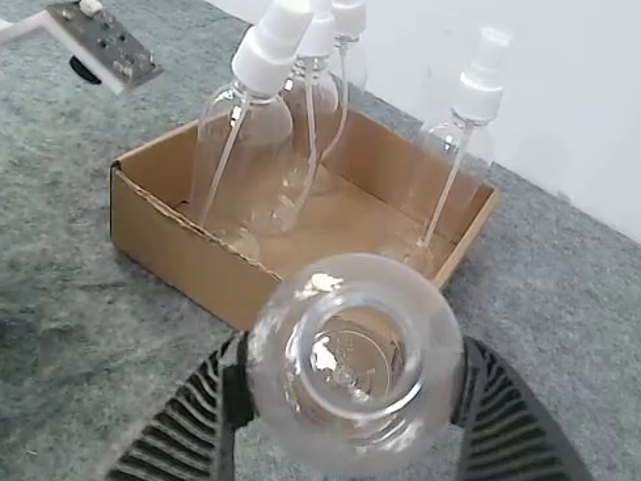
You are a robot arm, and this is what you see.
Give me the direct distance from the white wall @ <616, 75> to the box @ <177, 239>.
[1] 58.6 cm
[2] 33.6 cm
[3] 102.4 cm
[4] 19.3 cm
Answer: 2
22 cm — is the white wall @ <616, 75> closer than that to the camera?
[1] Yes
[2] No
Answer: 2
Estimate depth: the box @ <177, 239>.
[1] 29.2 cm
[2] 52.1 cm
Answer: 1
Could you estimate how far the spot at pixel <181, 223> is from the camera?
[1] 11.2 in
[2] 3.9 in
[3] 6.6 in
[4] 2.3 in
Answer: 1
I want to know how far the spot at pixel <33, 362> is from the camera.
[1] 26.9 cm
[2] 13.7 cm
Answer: 1
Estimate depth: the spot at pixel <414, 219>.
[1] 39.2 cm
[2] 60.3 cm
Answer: 1
